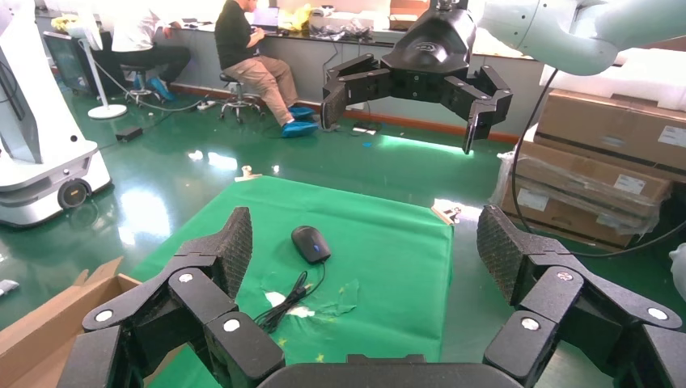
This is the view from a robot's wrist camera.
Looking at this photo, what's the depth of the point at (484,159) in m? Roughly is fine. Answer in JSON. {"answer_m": 2.9}
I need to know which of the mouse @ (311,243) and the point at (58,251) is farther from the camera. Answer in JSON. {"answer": "point at (58,251)"}
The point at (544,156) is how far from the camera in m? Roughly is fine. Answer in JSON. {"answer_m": 1.8}
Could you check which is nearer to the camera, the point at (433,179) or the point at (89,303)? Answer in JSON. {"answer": "point at (89,303)"}
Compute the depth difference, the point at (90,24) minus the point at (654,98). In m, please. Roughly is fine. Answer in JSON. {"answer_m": 1.6}
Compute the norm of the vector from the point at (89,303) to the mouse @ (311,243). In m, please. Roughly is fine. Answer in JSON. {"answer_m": 0.4}
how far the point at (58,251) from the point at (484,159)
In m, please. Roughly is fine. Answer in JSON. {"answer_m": 2.9}
